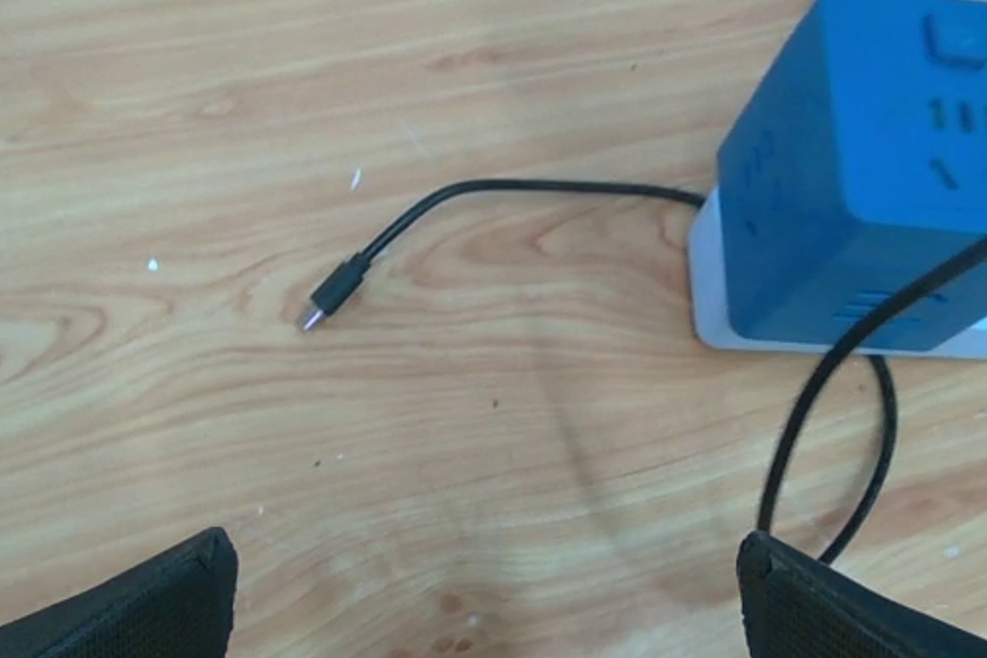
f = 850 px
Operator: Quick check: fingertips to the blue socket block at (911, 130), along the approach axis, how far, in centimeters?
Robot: Roughly 7.9 cm.
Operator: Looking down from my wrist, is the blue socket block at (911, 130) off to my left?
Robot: no
